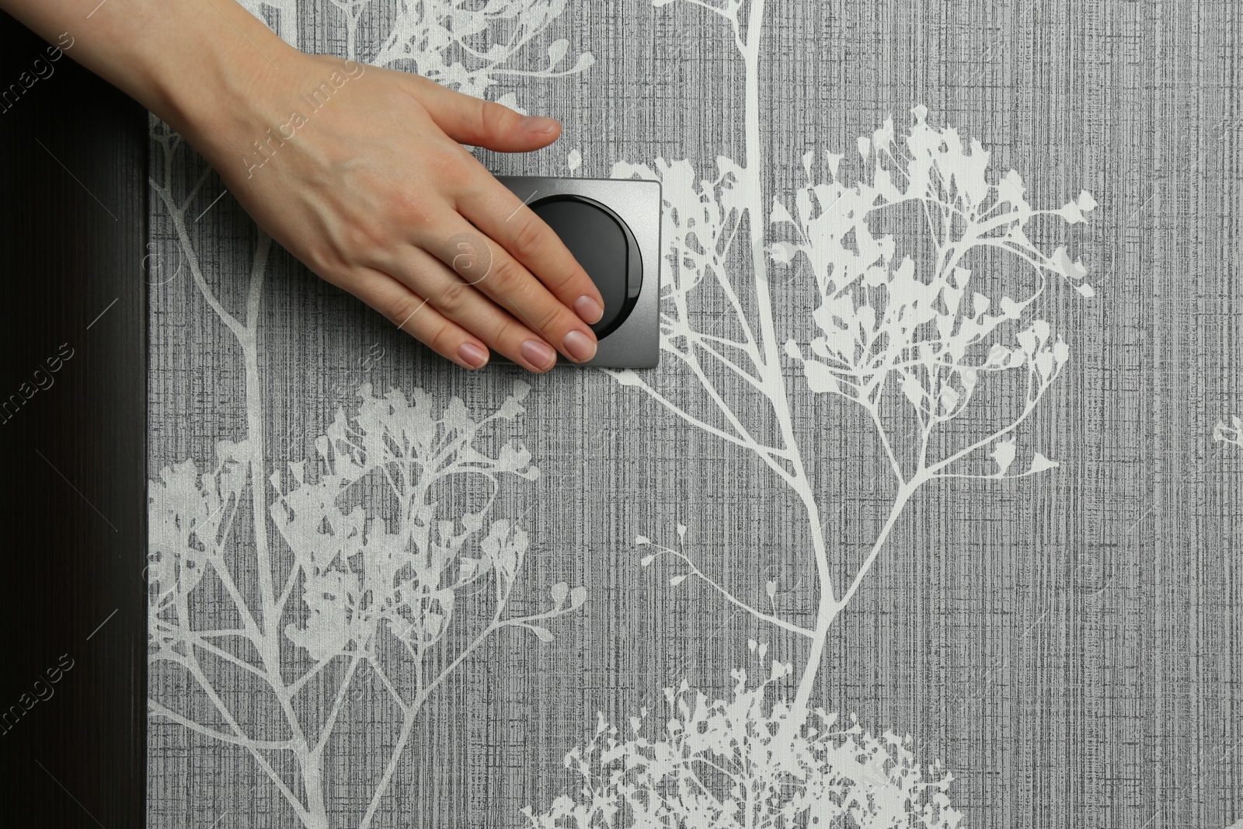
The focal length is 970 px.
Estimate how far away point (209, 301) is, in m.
0.409
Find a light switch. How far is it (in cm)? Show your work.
Position in the image: (609, 255)
Endpoints: (579, 180), (652, 367)
Size in pixels = sqrt((652 - 579)^2 + (367 - 180)^2) = 201 px
Actual size: about 8.2 cm
Distance = focal length * actual size / size in pixels = 970 * 8.2 / 201 = 39.6 cm
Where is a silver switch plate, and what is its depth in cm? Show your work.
Position in the image: (648, 240)
Endpoints: (588, 180), (652, 367)
Size in pixels = sqrt((652 - 588)^2 + (367 - 180)^2) = 198 px
Actual size: about 8.2 cm
Distance = focal length * actual size / size in pixels = 970 * 8.2 / 198 = 40.2 cm
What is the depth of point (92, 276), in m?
0.388
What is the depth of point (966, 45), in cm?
41.8
